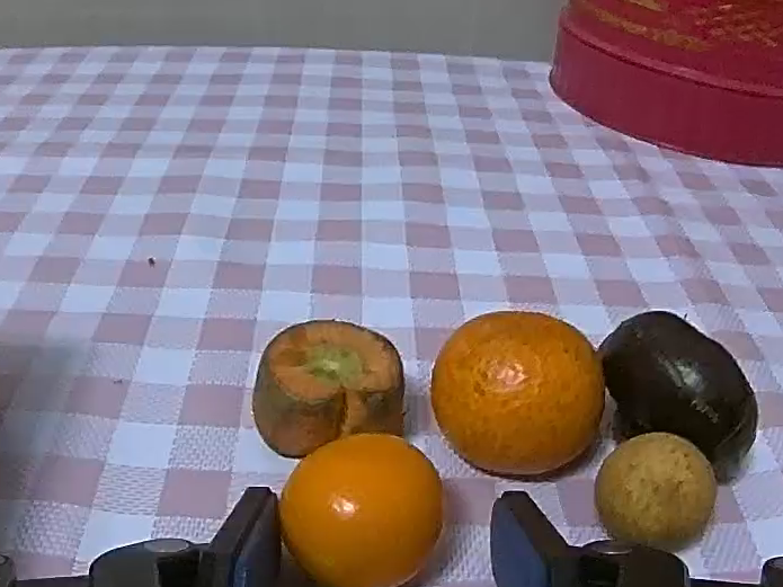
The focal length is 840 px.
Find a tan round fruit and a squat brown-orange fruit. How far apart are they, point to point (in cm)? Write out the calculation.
Tan round fruit: pixel (655, 487), depth ≈ 15.6 cm
Squat brown-orange fruit: pixel (516, 381), depth ≈ 17.3 cm
Offset across the image ≈ 3.2 cm
Depth offset = 17.3 - 15.6 = 1.7 cm
Straight-line distance = √(offset across the image² + depth offset²) = √(3.2² + 1.7²) = 3.6 cm
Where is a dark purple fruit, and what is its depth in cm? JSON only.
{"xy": [673, 381], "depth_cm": 17.1}
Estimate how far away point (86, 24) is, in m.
0.46
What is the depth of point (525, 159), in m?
0.34
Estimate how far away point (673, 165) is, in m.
0.34
